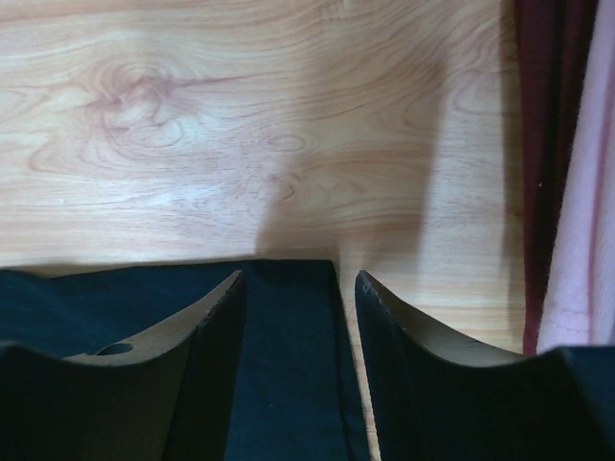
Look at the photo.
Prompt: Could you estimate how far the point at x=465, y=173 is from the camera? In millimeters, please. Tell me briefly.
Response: Close to 129 mm.

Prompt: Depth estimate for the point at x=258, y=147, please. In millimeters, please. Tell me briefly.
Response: It's 134 mm away.

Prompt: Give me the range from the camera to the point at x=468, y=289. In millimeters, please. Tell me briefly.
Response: 150 mm or so.

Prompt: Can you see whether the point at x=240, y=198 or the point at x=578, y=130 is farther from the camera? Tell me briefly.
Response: The point at x=240, y=198, it's more distant.

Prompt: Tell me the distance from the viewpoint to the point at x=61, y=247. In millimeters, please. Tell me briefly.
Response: Looks like 168 mm.

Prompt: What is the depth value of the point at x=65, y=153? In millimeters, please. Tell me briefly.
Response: Estimated at 145 mm.

